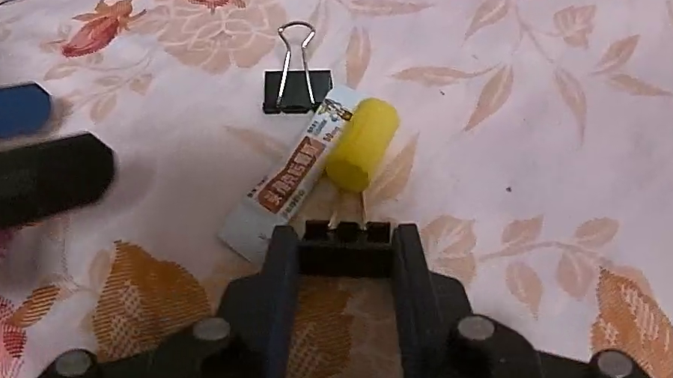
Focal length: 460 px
How long is the yellow cap at its longest point (millimetres)? A rough figure will do. I'd put the yellow cap at 32 mm.
For a two-finger grasp, how wide is the yellow cap (millimetres)? A rough figure will do. Around 14 mm, I'd say.
Could you tell me how far apart the floral cloth at (x=575, y=160) and the small white packet at (x=272, y=204) really are (millimetres)? A rough figure will do. Just about 97 mm.
